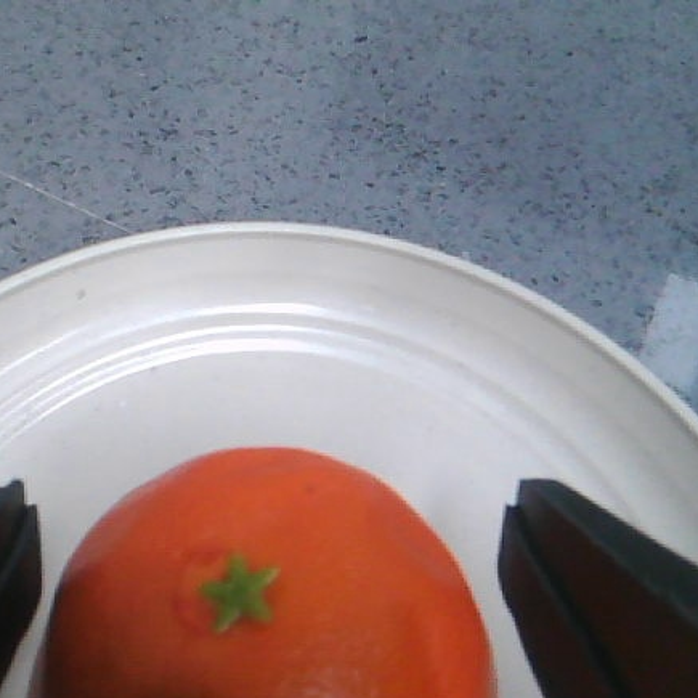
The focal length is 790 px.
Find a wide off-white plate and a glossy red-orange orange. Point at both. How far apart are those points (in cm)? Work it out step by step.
Wide off-white plate: pixel (130, 357), depth ≈ 19.3 cm
Glossy red-orange orange: pixel (352, 665), depth ≈ 10.3 cm
Difference in the image plane ≈ 5.9 cm
Depth difference = 19.3 − 10.3 = 9.0 cm
Total distance = √(difference in the image plane² + depth difference²) = √(5.9² + 9.0²) = 10.8 cm
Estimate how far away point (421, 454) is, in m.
0.186
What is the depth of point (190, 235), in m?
0.197
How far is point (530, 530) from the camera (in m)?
0.108
